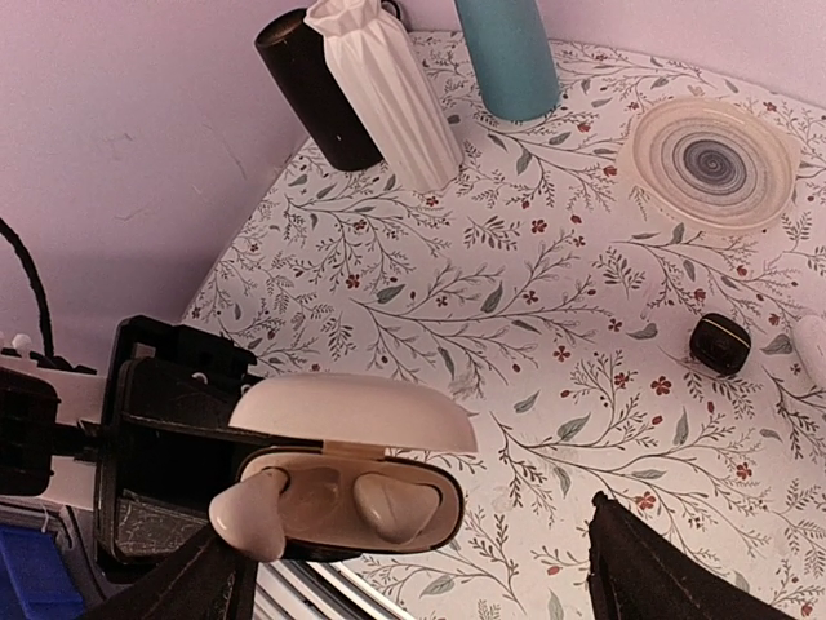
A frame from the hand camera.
<question>alignment move for the ribbed white vase near (374,65)? [centimetres]</question>
<answer>About 3.4 cm to the left and 13.2 cm up.</answer>
<question>I want to touch the black vase near (291,48). How should I move, in my own frame? [centimetres]</question>
<answer>The move is 12.6 cm to the left, 16.3 cm up and 40.0 cm forward.</answer>
<question>From the gripper's perspective, how far above or below its aim is the teal vase near (506,38)? [centimetres]</question>
<answer>Nudge it 17.2 cm up.</answer>
<question>In order to align with the teal vase near (506,38), should the arm translate left or right?</question>
<answer>Going by the photo, right.</answer>
<question>How much approach distance remains between the fingertips and the ribbed white vase near (374,65)? [centimetres]</question>
<answer>33.5 cm forward.</answer>
<question>how do i move the hand so it points straight at the charging case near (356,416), left/right and up/down
[centimetres]</question>
<answer>Approximately 1.3 cm to the left and 3.2 cm up.</answer>
<question>How far in front of the tool tip does the teal vase near (506,38) sit along the gripper's axis, ignoring sideways offset? [centimetres]</question>
<answer>Something like 40.2 cm.</answer>
